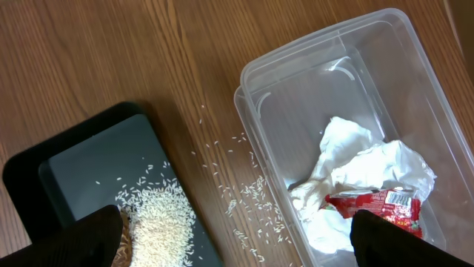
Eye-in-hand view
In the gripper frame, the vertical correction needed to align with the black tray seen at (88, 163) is 10.4 centimeters down.
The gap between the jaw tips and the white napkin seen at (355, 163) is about 24.7 centimeters.
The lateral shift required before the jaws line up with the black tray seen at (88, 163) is 20.2 centimeters to the left.
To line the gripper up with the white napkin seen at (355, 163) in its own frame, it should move 14.5 centimeters to the right and 8.9 centimeters down.
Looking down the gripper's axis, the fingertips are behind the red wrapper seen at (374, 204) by 15.4 centimeters.
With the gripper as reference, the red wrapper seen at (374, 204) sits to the right.
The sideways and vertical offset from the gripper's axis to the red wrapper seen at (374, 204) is 16.6 centimeters to the right and 13.1 centimeters down.
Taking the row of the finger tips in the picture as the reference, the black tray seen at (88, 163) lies above it.
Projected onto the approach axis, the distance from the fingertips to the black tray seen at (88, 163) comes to 20.0 centimeters.
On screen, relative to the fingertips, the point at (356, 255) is lower.
